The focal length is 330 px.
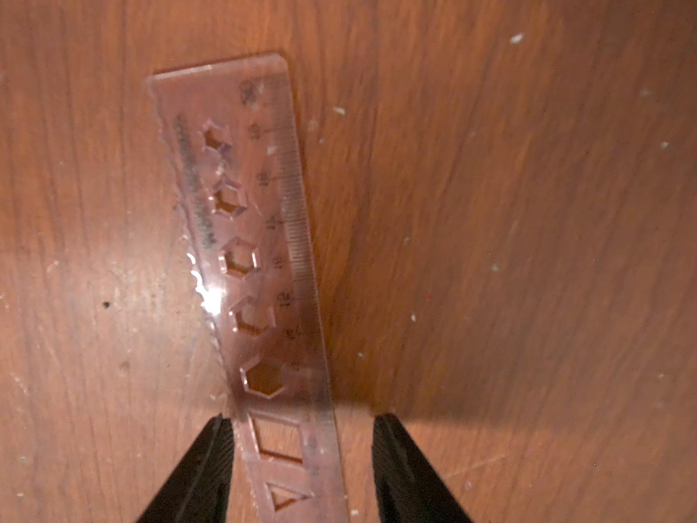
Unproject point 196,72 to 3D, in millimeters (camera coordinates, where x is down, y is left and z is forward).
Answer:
(-38, 33, 68)

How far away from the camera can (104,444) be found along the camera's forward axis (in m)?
0.102

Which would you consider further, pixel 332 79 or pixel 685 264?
pixel 685 264

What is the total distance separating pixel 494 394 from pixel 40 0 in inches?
5.74

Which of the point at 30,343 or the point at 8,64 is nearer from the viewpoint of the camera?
the point at 8,64

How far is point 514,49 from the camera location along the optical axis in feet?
0.240

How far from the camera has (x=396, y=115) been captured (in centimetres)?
7.5

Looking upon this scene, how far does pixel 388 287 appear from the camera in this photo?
0.090 m

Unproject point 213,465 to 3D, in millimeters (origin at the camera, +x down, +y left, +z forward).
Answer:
(45, 32, 76)

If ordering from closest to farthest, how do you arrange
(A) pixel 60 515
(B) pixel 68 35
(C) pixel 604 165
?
(B) pixel 68 35
(C) pixel 604 165
(A) pixel 60 515

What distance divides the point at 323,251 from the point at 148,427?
79 mm

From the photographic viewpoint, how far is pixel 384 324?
93mm

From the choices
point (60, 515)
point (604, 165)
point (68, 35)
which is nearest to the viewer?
point (68, 35)

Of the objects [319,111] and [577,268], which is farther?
[577,268]

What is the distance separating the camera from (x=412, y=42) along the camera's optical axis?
7.1cm

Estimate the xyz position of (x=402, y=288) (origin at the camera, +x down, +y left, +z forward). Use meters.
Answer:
(0.006, -0.014, 0.090)

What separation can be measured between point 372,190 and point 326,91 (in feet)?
0.076

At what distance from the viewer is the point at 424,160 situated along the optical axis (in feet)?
0.260

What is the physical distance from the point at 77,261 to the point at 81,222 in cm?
1.1

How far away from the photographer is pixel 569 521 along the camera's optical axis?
0.423 ft

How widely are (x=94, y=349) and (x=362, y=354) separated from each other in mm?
78

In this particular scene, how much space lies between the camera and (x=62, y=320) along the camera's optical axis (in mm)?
85

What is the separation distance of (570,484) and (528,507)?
0.61 inches
